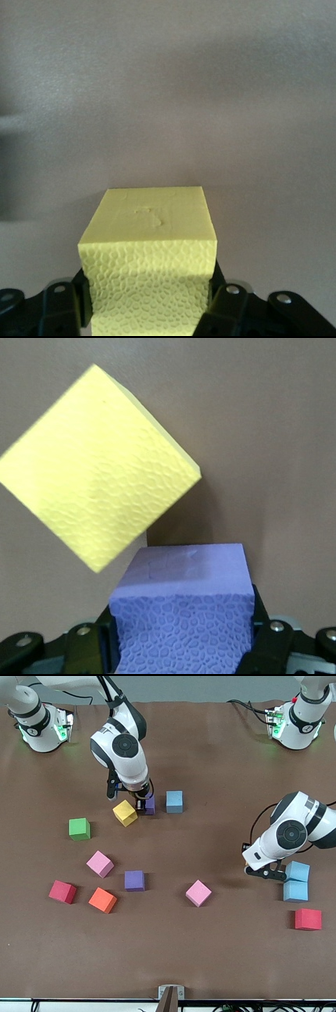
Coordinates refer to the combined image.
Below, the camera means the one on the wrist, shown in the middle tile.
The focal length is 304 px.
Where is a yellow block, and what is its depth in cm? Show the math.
Pixel: (93, 487)
Edges: (43, 415), (151, 523)
Size in the image = √((151 - 43)² + (523 - 415)²) = 153 px
Actual size ≈ 6.0 cm
Depth = focal length × actual size / size in the image = 304 × 6.0 / 153 = 11.9 cm
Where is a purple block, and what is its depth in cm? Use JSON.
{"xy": [182, 611], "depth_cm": 12.1}
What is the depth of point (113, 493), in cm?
12.2
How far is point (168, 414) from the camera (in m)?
0.179
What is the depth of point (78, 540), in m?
0.124
